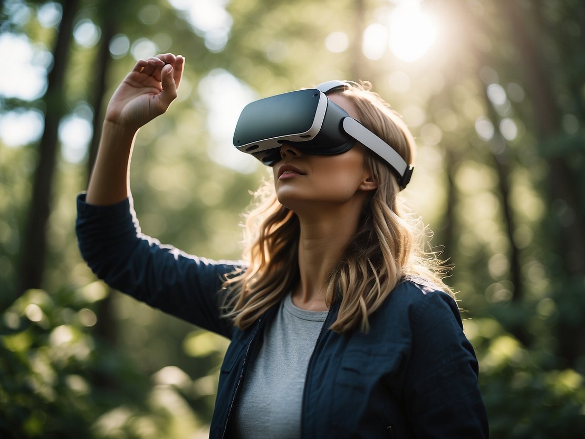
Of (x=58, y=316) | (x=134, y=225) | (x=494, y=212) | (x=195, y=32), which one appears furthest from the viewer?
(x=494, y=212)

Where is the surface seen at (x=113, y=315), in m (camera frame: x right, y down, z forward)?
(-3.09, 1.66, 8.84)

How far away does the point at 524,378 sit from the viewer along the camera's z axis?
4.41 m

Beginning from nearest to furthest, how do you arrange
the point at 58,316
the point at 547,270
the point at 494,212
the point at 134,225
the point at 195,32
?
the point at 134,225, the point at 58,316, the point at 195,32, the point at 547,270, the point at 494,212

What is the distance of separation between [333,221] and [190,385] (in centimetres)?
477

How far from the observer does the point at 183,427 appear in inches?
222

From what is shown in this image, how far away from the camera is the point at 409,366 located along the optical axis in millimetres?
1680

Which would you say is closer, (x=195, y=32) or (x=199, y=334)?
(x=199, y=334)

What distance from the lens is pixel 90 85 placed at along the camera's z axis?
842 centimetres

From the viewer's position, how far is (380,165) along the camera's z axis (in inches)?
82.6

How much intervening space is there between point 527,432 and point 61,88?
615cm

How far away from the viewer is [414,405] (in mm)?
1662

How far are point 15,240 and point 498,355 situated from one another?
9.33 meters

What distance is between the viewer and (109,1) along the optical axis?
21.8ft

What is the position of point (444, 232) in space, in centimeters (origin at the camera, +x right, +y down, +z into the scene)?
(419, 36, 1411)

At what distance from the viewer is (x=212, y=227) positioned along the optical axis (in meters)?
19.7

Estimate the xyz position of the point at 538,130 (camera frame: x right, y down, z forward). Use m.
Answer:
(3.35, -1.21, 6.97)

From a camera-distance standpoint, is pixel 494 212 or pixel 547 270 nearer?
pixel 547 270

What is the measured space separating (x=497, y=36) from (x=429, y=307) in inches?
386

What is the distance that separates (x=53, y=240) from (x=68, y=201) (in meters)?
3.64

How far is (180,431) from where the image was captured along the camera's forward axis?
18.3ft

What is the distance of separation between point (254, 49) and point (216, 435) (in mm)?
9035

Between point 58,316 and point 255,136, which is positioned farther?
point 58,316
